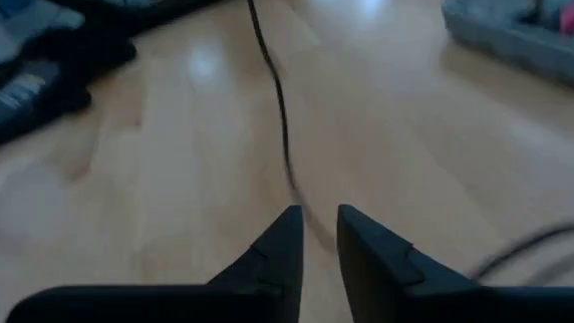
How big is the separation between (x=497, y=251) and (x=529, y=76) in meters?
0.122

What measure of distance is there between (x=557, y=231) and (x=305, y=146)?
12.8 centimetres

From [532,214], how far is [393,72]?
0.131 metres

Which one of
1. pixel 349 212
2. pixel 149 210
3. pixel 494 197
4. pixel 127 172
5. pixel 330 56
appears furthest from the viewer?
pixel 330 56

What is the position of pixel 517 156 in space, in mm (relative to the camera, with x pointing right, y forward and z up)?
(112, 157, 2)

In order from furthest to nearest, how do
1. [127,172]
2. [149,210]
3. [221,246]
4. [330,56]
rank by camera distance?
[330,56]
[127,172]
[149,210]
[221,246]

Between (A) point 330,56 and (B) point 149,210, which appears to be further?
(A) point 330,56

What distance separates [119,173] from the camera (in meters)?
0.239

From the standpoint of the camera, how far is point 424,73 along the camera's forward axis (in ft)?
0.727

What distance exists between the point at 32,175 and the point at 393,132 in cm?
28.8

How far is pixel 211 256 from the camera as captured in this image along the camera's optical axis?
0.166m

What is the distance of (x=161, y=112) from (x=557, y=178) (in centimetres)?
27.4

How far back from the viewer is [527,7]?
207mm

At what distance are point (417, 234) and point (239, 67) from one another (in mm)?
223

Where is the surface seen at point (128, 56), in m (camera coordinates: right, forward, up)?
(-0.190, 0.392, 0.126)

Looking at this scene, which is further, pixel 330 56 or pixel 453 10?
pixel 330 56

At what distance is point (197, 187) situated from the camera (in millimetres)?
205

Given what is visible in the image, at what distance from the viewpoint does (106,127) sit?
11.51 inches

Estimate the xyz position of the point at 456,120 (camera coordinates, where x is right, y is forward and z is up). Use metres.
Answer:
(0.096, 0.184, 0.023)

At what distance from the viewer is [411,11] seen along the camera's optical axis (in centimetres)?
28.8

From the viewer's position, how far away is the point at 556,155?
5.98 inches

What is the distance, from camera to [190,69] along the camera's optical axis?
1.080 feet
